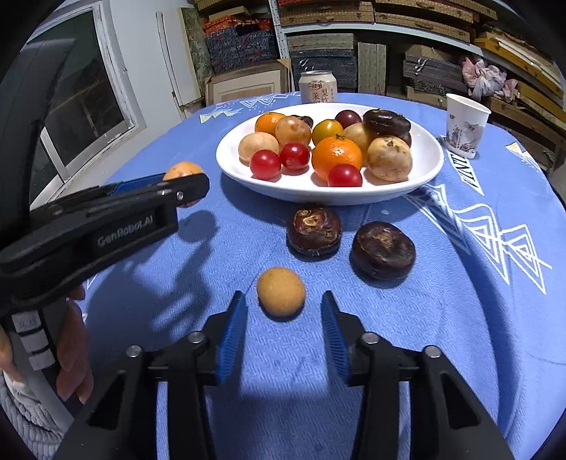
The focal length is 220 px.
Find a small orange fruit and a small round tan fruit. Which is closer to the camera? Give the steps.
Small orange fruit: pixel (335, 150), depth ≈ 16.8 cm
Small round tan fruit: pixel (282, 293), depth ≈ 11.6 cm
Comparison: 11.6 < 16.8
Closer: small round tan fruit
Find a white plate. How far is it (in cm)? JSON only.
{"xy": [299, 189], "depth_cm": 14.5}
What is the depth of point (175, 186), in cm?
11.5
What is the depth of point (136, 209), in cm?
6.8
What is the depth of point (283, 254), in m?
0.16
